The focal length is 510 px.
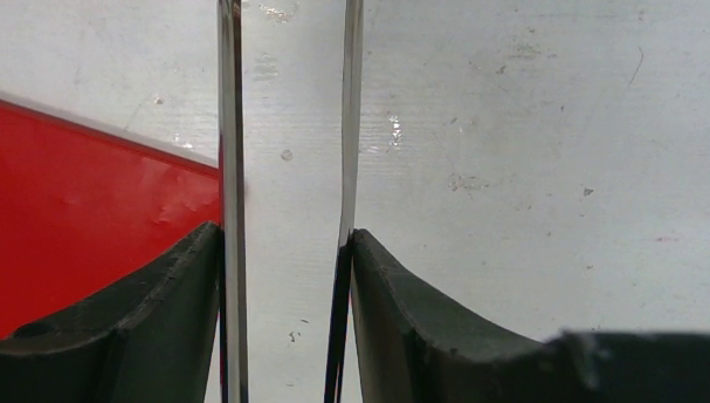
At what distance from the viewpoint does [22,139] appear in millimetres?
277

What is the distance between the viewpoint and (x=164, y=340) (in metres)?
0.086

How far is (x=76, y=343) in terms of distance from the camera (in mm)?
60

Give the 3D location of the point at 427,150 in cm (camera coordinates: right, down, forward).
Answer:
(3.9, -2.8, 28.2)

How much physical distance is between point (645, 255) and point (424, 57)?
175mm

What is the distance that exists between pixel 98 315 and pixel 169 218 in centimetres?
23.3

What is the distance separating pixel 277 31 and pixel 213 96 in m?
0.051

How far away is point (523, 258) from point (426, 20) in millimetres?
151

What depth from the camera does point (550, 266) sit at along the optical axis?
1.031 ft

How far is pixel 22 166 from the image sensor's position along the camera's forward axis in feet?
0.934

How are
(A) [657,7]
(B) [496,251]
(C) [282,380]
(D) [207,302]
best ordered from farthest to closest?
(C) [282,380] → (B) [496,251] → (A) [657,7] → (D) [207,302]

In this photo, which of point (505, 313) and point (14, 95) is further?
point (505, 313)

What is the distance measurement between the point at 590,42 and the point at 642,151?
0.068 m

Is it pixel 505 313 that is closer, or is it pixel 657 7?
pixel 657 7

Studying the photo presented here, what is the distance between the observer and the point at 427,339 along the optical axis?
7.1 cm

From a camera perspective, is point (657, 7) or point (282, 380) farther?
point (282, 380)

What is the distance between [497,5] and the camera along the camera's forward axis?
248mm

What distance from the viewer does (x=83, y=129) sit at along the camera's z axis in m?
0.274

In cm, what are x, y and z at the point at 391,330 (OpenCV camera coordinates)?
(0.5, 2.0, 7.9)

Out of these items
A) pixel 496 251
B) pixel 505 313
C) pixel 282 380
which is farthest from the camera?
pixel 282 380

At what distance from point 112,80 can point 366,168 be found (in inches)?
5.88

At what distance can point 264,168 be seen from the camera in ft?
0.943

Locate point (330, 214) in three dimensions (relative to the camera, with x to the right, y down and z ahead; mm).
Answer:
(-15, 8, 301)
